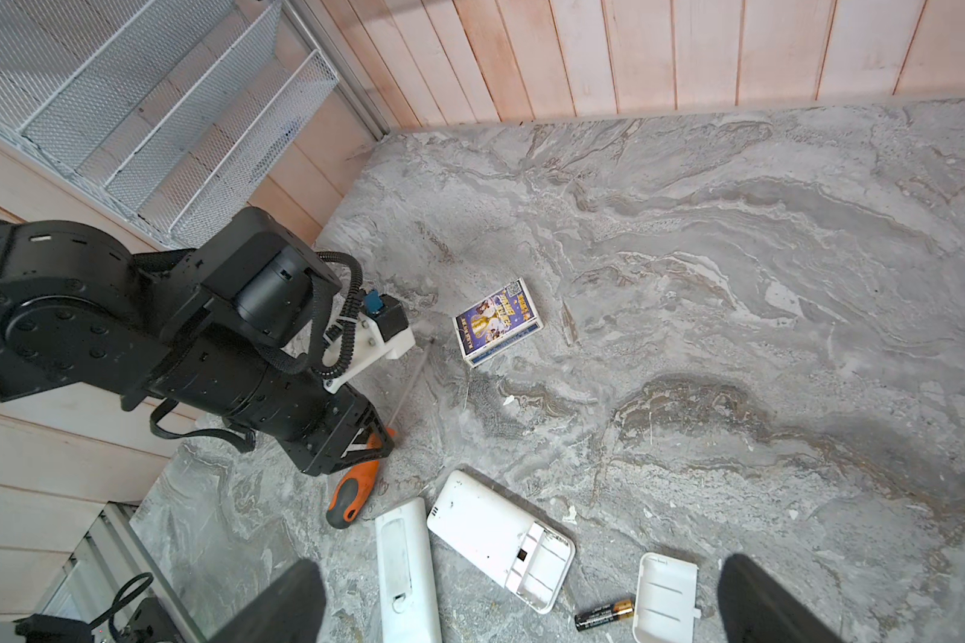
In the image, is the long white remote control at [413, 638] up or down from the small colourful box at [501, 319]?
Down.
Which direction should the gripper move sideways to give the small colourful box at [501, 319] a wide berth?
Right.
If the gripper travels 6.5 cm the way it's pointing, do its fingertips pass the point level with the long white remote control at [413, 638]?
Nope.
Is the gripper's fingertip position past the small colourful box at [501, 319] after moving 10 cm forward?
Nope.
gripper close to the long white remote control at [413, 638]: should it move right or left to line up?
Left.
